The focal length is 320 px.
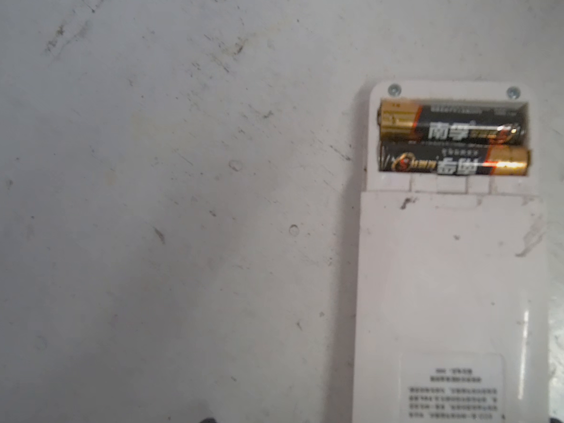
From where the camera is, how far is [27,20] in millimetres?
160

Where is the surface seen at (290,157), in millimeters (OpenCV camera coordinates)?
(5, -17, 117)

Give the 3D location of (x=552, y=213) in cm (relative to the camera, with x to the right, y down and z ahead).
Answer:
(8.7, 0.0, 8.6)

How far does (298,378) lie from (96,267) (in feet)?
0.26

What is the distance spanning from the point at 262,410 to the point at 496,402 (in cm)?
7.2

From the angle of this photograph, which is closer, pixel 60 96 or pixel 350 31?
pixel 350 31

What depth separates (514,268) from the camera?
0.244 ft

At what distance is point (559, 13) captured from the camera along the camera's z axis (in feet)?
0.32

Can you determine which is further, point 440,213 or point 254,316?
point 254,316

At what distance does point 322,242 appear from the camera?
0.354ft

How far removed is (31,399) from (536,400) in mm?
162

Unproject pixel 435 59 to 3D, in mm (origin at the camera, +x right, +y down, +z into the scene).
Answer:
(54, -50, 107)

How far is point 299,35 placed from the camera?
0.408 ft

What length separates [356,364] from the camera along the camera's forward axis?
0.270 ft

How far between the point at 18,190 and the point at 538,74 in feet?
0.62

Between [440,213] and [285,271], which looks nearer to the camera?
[440,213]

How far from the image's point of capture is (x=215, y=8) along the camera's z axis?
5.38 inches

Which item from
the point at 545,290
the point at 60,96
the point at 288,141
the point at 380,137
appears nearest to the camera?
the point at 545,290

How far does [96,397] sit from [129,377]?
1.3 cm

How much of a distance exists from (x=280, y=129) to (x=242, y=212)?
31mm

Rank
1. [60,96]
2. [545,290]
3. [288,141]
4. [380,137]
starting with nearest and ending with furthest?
[545,290] → [380,137] → [288,141] → [60,96]

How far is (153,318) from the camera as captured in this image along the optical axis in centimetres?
12.1

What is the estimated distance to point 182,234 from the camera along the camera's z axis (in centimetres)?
12.4
